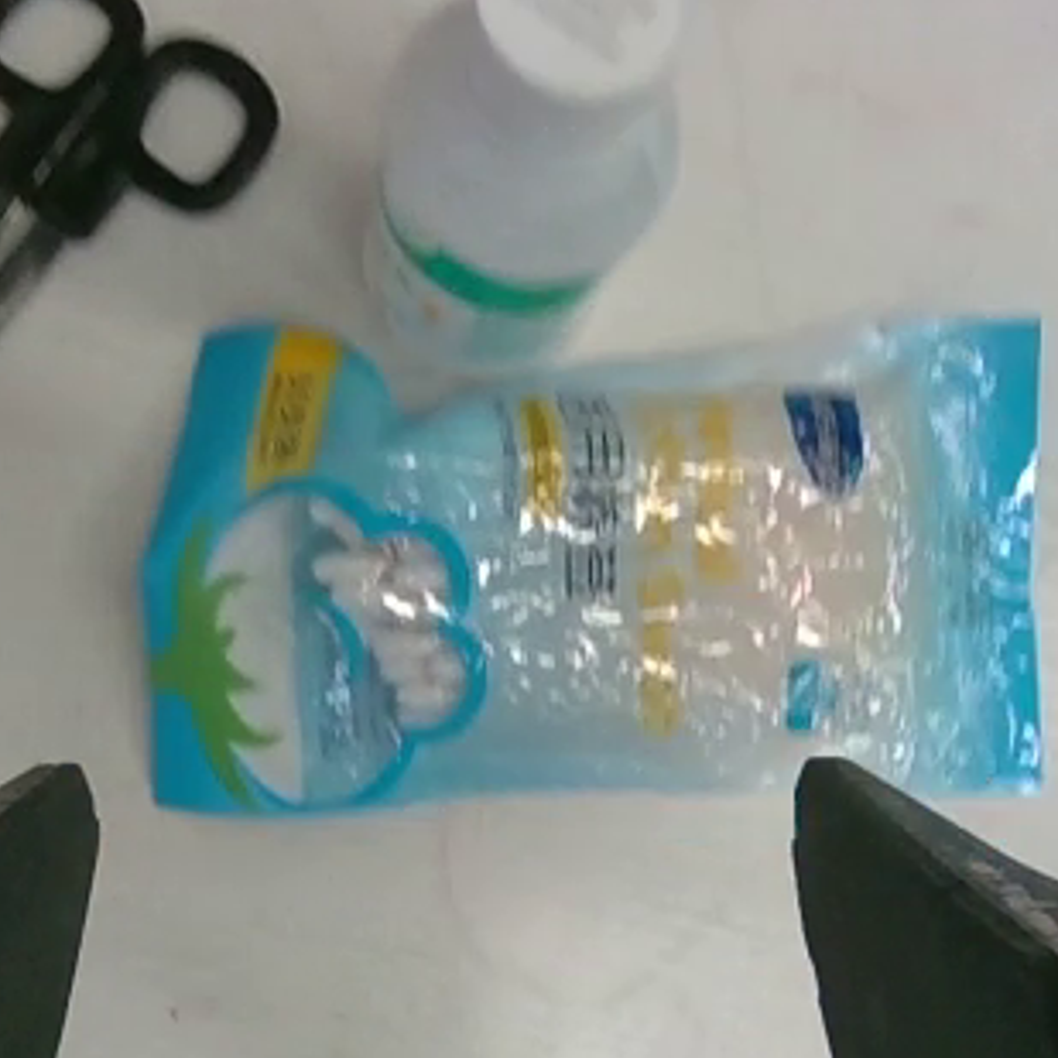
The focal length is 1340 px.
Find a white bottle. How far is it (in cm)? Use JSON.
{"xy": [525, 142], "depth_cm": 17.7}
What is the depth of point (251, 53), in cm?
26.2
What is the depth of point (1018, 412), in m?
0.26
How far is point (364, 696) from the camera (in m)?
0.24
